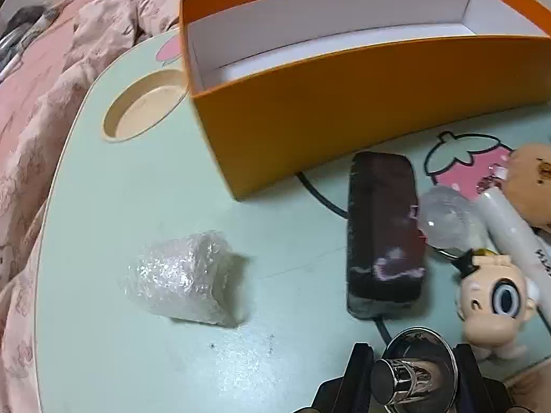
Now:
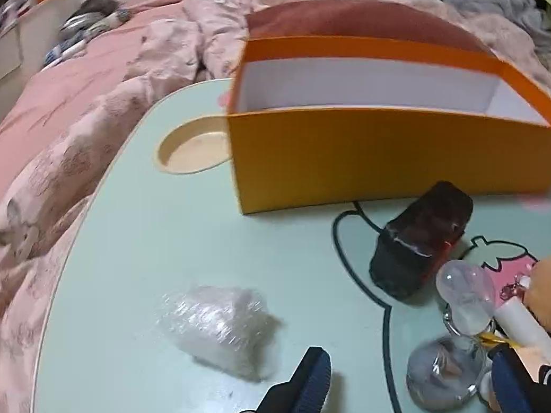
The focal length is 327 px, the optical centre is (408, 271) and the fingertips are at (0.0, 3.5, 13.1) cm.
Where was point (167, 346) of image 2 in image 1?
[145, 316]
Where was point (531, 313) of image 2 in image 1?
[511, 203]
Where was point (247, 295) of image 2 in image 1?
[206, 239]
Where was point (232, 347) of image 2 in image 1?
[199, 296]
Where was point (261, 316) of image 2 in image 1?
[224, 256]
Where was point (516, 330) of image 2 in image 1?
[496, 224]
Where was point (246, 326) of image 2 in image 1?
[208, 271]
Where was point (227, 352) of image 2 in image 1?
[196, 303]
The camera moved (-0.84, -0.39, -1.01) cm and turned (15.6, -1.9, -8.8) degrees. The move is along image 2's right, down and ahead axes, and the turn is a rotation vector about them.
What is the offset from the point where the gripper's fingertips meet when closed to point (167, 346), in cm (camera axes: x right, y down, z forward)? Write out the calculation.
Match in image 1: (145, 316)
Lens distortion: too large to triangulate
Estimated depth ≈ 12.3 cm
Right of the camera ≈ -11.6 cm
Down from the camera ≈ 3.6 cm
From the fingertips = (right, down, depth) − fingertips = (-11.6, 3.6, 12.3) − (0.0, 3.5, 13.1) = (-11.6, 0.1, -0.8) cm
Between the fingers? no
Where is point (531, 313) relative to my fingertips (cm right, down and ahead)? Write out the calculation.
Match in image 1: (511, 203)
Lens distortion: small
Corrected for the turn = (511, 203) rotated by (-15.6, 1.9, 8.8) degrees = (524, 310)
Parallax in x = 524 − 531 = -7 px, too small to triangulate
Estimated depth ≈ 16.9 cm
Right of the camera ≈ 6.7 cm
Down from the camera ≈ 2.3 cm
From the fingertips = (right, down, depth) − fingertips = (6.7, 2.3, 16.9) − (0.0, 3.5, 13.1) = (6.7, -1.2, 3.8) cm
Between the fingers? no
